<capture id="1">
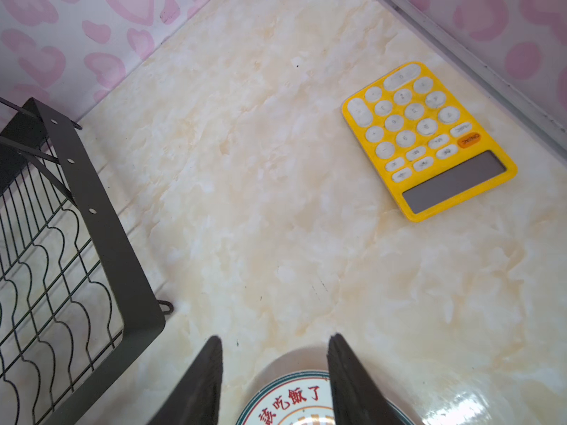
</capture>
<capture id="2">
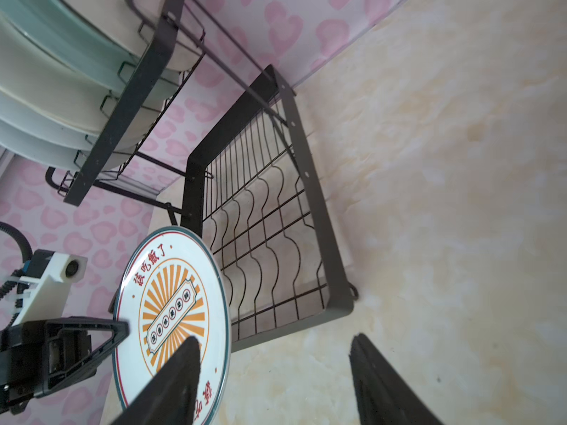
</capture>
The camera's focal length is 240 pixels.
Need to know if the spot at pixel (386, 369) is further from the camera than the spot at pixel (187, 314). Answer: no
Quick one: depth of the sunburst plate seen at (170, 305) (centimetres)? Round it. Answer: 23 centimeters
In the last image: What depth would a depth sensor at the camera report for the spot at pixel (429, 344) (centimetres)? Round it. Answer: 21 centimeters
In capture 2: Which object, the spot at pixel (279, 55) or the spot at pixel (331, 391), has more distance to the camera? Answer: the spot at pixel (279, 55)
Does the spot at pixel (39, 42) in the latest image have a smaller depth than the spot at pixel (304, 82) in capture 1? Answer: yes
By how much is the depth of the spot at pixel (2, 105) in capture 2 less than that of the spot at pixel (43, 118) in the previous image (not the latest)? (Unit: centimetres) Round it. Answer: 10 centimeters
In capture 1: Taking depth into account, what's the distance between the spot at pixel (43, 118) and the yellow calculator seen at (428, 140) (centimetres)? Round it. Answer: 49 centimeters
